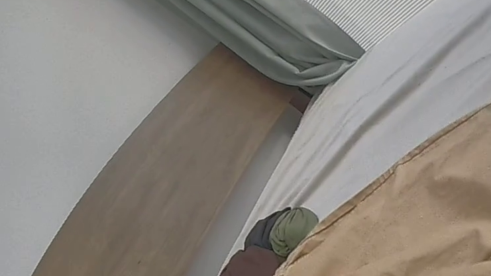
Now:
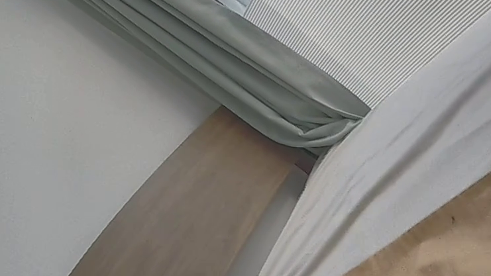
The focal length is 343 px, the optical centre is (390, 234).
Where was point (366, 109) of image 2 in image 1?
[361, 51]
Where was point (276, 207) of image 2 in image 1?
[271, 141]
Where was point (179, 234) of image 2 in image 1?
[181, 165]
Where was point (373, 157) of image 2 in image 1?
[367, 94]
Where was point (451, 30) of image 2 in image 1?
out of view
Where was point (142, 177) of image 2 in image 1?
[144, 112]
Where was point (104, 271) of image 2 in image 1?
[111, 200]
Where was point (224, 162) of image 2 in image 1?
[223, 97]
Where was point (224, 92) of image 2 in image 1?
[223, 30]
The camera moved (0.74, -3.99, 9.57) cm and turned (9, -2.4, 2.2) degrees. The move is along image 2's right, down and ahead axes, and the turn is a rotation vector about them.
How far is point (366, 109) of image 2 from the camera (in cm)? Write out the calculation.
Match in image 1: (361, 51)
Lens distortion: too large to triangulate
Estimated depth ≈ 133.1 cm
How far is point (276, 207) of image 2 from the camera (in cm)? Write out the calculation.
Match in image 1: (271, 141)
Lens distortion: too large to triangulate
Estimated depth ≈ 128.6 cm
